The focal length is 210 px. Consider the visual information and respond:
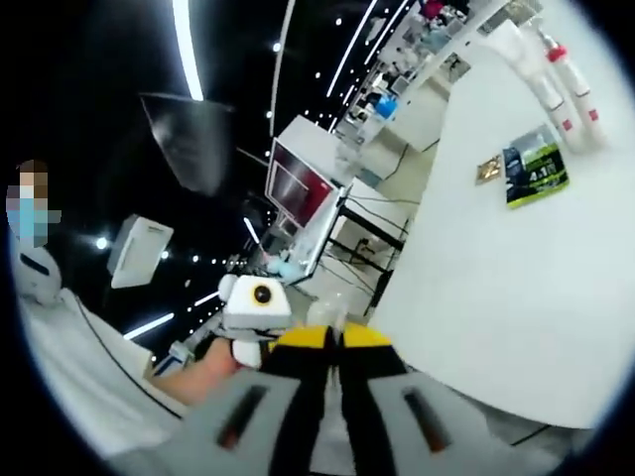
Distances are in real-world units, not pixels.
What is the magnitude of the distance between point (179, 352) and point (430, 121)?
593.7cm

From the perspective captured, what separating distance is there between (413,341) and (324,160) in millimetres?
4681

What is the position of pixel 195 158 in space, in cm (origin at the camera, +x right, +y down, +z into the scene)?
(-47.1, -26.0, 58.2)

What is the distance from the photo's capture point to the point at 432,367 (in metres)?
0.208

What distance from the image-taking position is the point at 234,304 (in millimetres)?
193

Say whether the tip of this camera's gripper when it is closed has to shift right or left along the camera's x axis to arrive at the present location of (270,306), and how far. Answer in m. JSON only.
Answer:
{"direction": "left", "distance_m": 0.078}

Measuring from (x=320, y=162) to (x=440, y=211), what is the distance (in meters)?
4.463

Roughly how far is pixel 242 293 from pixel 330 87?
5.867 meters

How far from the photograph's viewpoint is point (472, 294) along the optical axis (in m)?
0.222

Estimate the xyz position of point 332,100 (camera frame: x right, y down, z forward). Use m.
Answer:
(0.057, -3.776, 5.103)

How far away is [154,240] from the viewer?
1907 millimetres

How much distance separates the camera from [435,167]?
53.4 centimetres

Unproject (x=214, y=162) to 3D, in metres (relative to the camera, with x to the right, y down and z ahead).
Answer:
(-0.386, -0.234, 0.587)

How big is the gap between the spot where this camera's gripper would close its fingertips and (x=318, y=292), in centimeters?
172.6

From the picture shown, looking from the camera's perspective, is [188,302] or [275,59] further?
[188,302]

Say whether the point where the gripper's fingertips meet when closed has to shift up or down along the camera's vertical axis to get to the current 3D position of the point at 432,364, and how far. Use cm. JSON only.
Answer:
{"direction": "down", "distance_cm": 12.0}

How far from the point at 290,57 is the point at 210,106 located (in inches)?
146.58

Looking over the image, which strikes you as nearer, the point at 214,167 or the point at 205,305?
the point at 214,167

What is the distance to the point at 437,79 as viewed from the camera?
7.092 ft

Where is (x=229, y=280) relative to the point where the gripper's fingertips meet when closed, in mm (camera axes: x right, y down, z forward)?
(-133, 2, 97)

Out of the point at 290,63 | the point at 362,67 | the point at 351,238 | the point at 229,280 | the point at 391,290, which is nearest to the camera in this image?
the point at 229,280

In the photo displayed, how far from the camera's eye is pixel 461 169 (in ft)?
1.292

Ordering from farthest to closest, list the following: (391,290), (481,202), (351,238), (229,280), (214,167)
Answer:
(351,238)
(214,167)
(391,290)
(481,202)
(229,280)

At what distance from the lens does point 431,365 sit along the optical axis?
212mm

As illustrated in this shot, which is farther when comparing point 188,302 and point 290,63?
point 188,302

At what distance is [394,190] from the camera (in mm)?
3282

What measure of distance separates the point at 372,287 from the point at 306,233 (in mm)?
1404
